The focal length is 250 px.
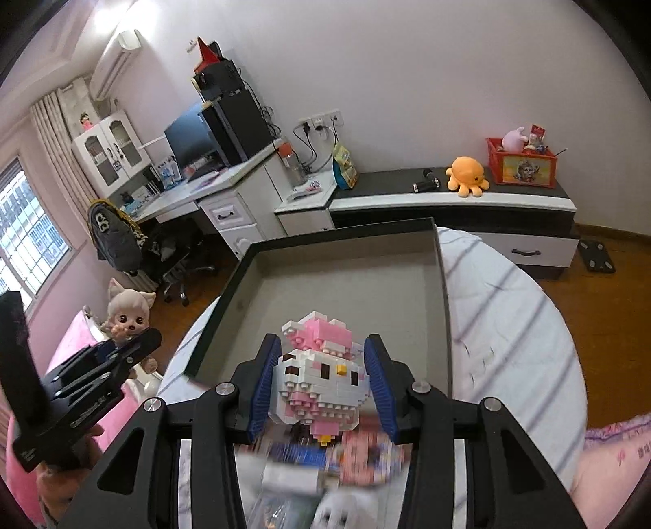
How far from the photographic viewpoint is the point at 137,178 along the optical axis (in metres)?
1.81

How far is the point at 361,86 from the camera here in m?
0.95

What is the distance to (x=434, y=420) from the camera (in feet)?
0.19

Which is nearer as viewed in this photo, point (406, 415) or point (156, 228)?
point (406, 415)

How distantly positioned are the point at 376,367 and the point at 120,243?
1.81 metres

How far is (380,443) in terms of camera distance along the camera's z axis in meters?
0.16

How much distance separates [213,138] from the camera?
1050 millimetres

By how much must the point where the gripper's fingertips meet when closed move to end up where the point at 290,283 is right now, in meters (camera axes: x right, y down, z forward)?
(-0.047, -0.029, 0.244)

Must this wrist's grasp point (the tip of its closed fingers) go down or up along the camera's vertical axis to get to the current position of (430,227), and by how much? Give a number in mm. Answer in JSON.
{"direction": "up", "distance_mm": 101}

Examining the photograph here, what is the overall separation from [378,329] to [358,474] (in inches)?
6.13

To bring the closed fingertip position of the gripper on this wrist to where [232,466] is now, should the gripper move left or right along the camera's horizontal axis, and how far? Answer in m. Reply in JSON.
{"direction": "left", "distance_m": 0.024}

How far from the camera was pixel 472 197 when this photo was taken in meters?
0.85

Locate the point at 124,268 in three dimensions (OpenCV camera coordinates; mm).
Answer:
(-1344, -72, 1333)

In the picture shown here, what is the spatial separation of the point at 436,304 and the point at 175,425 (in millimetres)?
266

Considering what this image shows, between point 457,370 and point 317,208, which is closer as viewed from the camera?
point 457,370

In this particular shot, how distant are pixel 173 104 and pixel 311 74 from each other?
112.5cm

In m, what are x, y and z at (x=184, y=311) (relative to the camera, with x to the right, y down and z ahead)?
(-1.049, 0.248, 1.720)

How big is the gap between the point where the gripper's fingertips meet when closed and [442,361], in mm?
147

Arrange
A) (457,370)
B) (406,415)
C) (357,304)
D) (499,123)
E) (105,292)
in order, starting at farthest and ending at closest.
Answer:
(105,292) > (499,123) > (357,304) > (457,370) > (406,415)

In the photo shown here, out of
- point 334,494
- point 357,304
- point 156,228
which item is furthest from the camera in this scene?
point 156,228

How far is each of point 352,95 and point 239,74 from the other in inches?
25.88

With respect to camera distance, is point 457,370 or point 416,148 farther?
point 416,148

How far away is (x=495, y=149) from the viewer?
2.561ft

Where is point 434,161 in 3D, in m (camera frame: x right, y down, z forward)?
(0.591, -0.610, 1.105)

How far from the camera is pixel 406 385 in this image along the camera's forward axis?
76mm

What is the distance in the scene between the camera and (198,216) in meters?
2.07

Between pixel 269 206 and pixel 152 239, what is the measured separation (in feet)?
3.18
